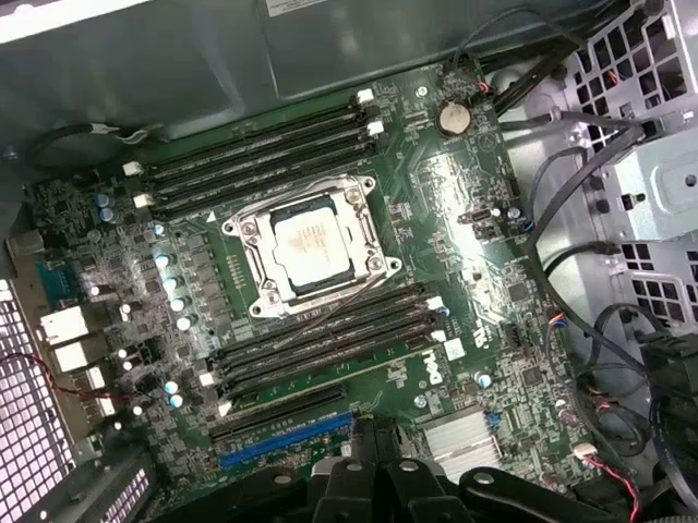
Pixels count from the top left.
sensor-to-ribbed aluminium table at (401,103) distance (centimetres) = not visible
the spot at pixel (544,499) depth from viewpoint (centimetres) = 8.4
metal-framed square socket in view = yes
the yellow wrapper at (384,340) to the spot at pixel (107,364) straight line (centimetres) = not visible
